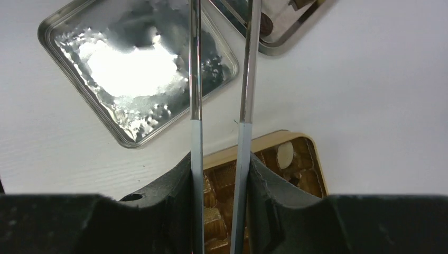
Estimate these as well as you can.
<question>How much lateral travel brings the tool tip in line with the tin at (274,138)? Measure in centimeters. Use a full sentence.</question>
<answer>The arm's lateral step to align the jaws with the tin at (274,138) is 6.6 centimeters right.</answer>
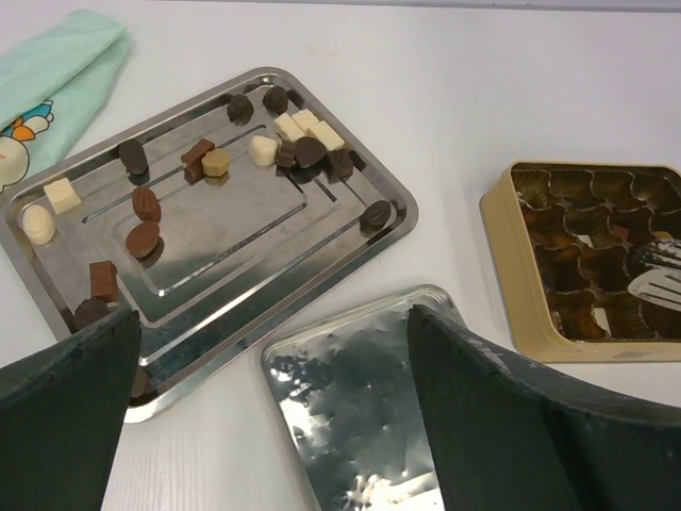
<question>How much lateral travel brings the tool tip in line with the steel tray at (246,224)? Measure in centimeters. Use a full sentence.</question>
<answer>The arm's lateral step to align the jaws with the steel tray at (246,224) is 2.8 centimeters left.</answer>
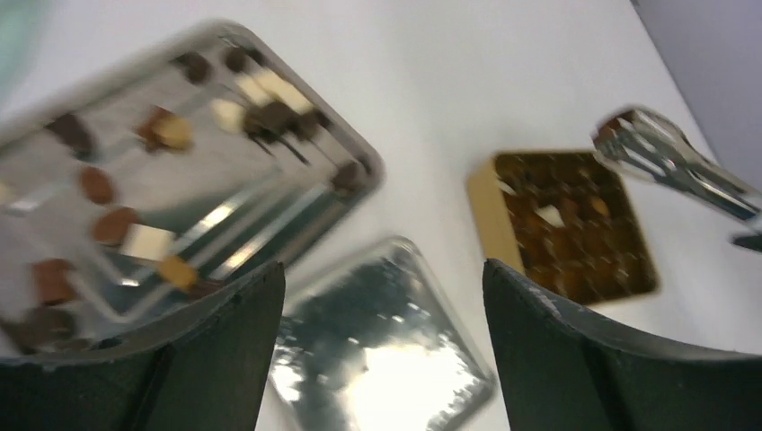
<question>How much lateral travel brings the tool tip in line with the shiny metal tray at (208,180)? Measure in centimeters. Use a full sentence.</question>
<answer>The arm's lateral step to align the jaws with the shiny metal tray at (208,180) is 16.8 centimeters left.</answer>
